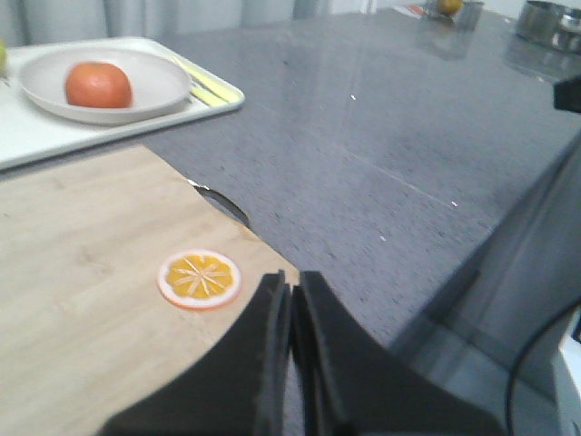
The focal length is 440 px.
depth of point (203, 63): 74.3 centimetres
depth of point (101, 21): 71.4 centimetres
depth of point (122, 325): 28.6 centimetres
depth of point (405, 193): 49.6 centimetres
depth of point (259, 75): 73.3 centimetres
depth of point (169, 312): 29.9 centimetres
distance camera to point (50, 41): 70.0 centimetres
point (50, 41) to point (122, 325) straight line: 59.1 centimetres
